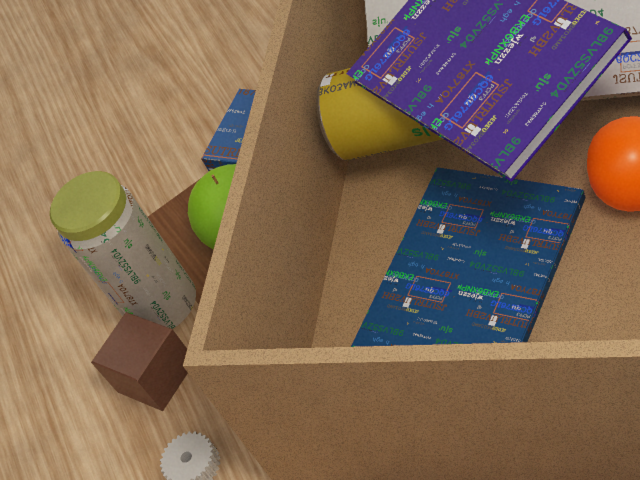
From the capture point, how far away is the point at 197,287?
1077mm

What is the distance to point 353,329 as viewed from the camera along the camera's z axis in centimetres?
99.2

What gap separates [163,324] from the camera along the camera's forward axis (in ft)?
3.42

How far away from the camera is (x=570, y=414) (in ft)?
2.54

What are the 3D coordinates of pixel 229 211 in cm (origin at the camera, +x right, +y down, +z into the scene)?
(-6.4, -2.0, 87.9)

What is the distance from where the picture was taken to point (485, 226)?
1.00 m

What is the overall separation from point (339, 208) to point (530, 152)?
9.96 inches

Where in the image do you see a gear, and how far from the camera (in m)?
(190, 458), 0.966 m

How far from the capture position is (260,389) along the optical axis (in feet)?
2.68

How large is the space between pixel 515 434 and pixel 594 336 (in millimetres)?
143

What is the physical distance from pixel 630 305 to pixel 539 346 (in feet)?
0.71

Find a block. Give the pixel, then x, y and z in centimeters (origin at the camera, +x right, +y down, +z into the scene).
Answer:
(143,361), at (-14.0, 9.6, 97.9)

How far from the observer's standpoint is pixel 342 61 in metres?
1.10

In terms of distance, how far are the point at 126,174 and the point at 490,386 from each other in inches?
21.34

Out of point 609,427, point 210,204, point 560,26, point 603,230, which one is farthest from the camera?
point 210,204

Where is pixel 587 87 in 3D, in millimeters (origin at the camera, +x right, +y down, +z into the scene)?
(186, -106, 861)

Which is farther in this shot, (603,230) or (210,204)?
(210,204)

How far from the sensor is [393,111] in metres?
0.98

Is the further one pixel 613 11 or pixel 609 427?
pixel 613 11
